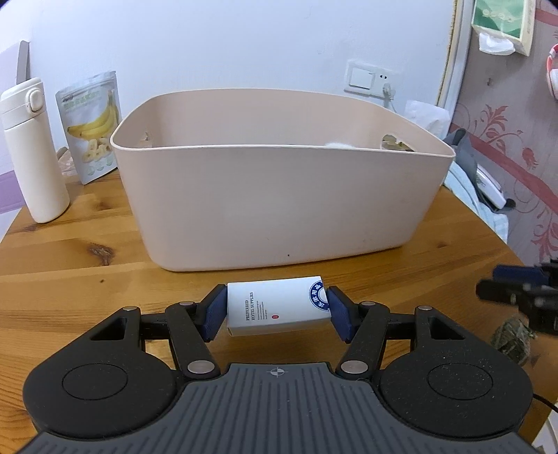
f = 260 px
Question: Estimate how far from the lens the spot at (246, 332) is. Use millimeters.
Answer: 135 millimeters or so.

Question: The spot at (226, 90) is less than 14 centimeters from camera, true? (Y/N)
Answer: N

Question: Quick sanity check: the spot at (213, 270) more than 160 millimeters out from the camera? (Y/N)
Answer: Y

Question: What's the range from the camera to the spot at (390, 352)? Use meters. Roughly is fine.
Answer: About 0.17 meters from the camera.

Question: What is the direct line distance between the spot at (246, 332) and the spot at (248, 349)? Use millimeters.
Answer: roughly 43 millimeters

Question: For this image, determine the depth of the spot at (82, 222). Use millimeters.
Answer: It's about 246 millimeters away.

